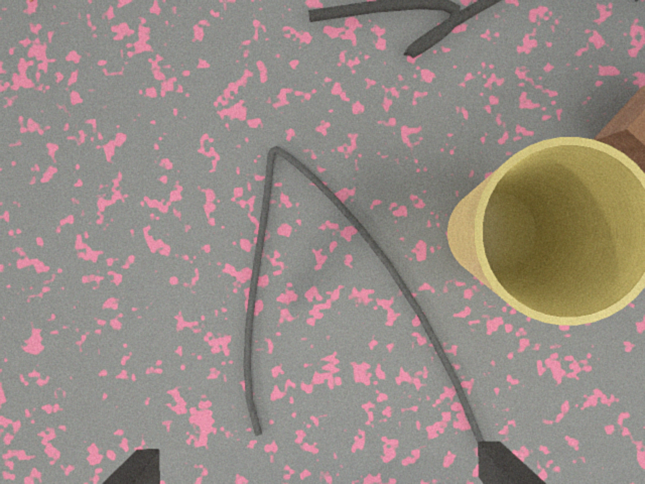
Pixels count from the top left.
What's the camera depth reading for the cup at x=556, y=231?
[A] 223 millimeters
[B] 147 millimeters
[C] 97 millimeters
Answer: A
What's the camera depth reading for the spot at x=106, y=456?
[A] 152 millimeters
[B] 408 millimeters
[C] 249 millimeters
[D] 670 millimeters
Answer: C
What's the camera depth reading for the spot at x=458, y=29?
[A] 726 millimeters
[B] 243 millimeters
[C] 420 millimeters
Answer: B
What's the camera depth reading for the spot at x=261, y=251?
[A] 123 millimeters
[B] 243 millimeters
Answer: B
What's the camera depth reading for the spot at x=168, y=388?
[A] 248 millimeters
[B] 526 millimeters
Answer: A
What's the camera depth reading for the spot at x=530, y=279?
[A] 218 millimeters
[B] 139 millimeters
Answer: A
